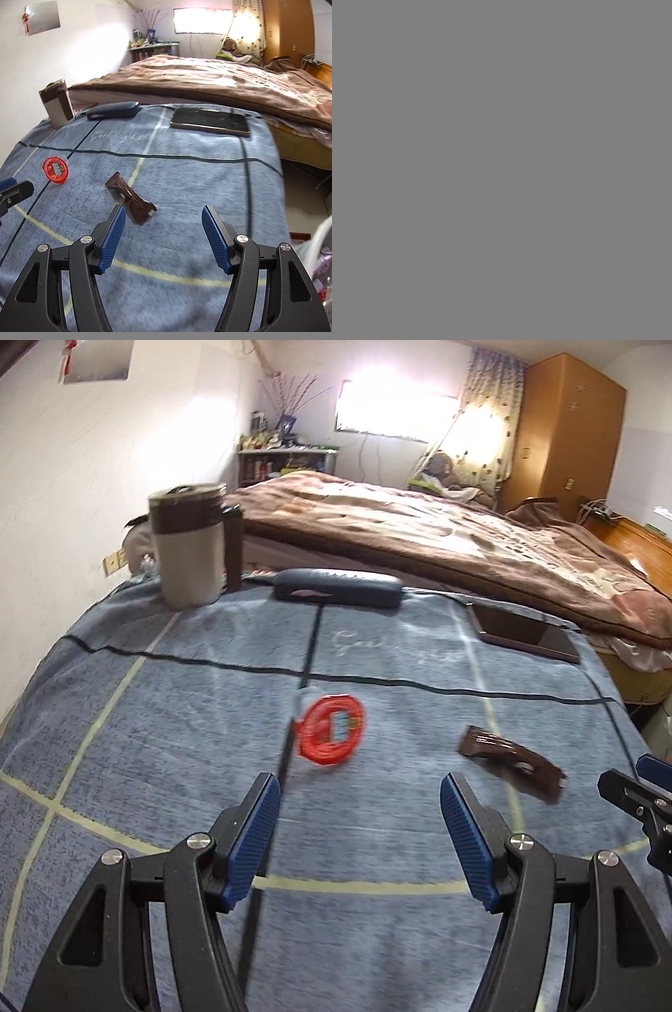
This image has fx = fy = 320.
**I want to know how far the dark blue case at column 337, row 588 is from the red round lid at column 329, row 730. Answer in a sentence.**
The estimated distance from the red round lid at column 329, row 730 to the dark blue case at column 337, row 588 is 8.0 inches.

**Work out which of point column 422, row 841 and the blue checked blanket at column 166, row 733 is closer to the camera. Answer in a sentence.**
Between point column 422, row 841 and the blue checked blanket at column 166, row 733, the one closer to the camera is point column 422, row 841.

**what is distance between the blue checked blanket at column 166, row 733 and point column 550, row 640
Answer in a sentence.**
Between the blue checked blanket at column 166, row 733 and point column 550, row 640, the distance is 16.6 inches.

